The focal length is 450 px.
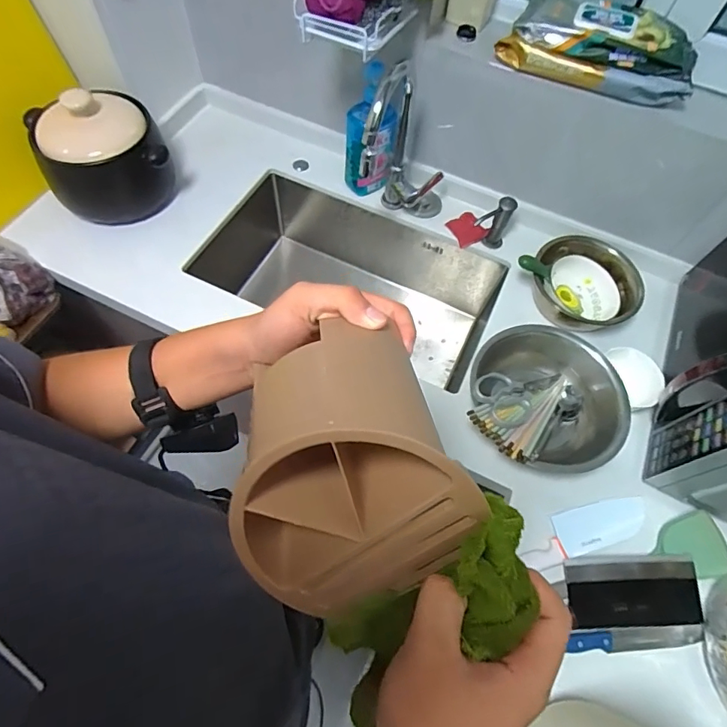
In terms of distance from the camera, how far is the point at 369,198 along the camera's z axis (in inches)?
40.99

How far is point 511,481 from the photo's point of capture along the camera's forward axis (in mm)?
760

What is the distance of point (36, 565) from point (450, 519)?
20.5cm

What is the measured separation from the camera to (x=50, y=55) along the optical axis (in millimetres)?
859

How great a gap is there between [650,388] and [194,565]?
0.778 metres

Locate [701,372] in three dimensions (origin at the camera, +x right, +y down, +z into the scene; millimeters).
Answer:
(497, 14, 664)

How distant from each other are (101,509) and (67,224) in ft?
4.216

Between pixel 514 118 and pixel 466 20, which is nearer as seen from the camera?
pixel 466 20

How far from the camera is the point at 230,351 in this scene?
0.343 meters

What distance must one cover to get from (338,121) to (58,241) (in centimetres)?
85.3

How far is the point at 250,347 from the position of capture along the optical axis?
331 millimetres

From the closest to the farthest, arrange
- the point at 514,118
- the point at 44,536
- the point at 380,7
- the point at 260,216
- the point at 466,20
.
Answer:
1. the point at 44,536
2. the point at 380,7
3. the point at 466,20
4. the point at 514,118
5. the point at 260,216

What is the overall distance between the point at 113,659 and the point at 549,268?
856mm

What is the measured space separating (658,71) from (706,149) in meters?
0.214

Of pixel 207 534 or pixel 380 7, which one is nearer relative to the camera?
pixel 207 534

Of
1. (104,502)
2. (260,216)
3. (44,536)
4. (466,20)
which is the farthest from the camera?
(260,216)

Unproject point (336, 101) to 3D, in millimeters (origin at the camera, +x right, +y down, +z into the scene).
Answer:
(-72, -709, 1222)

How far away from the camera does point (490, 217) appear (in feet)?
3.022

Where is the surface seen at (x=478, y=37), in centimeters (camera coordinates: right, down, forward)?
(21.8, -62.1, 86.2)

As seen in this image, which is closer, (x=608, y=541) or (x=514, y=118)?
(x=608, y=541)

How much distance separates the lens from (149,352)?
0.376m

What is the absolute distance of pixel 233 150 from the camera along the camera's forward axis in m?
1.170

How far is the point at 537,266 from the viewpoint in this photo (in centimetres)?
85.5
